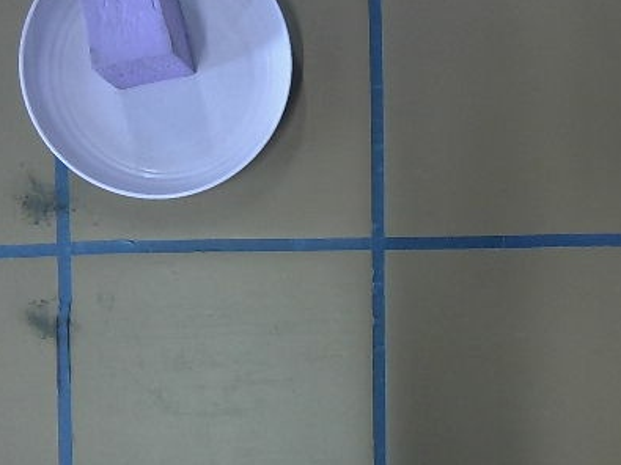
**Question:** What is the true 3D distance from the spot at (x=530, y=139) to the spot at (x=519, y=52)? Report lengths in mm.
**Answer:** I'd say 68 millimeters.

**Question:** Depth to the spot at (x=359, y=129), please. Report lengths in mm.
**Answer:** I'd estimate 565 millimeters.

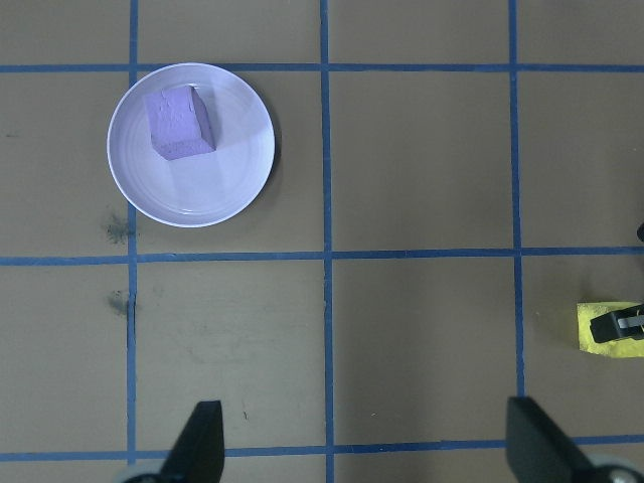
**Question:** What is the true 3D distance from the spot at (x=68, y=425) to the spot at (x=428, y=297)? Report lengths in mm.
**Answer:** I'd say 467 millimeters.

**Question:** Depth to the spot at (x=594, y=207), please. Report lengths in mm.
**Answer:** I'd estimate 597 millimeters.

